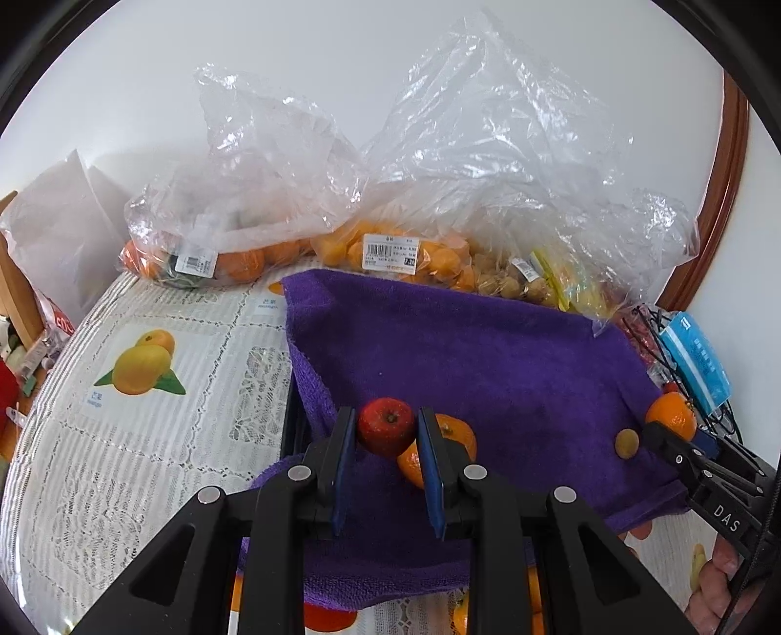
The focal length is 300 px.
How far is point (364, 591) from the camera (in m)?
0.085
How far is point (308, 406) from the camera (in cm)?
14.5
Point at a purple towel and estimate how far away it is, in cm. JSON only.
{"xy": [546, 395], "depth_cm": 22.2}
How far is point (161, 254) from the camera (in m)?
0.200
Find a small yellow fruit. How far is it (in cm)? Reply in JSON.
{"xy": [158, 336], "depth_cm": 19.3}
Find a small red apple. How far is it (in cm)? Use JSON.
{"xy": [386, 419], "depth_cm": 10.8}
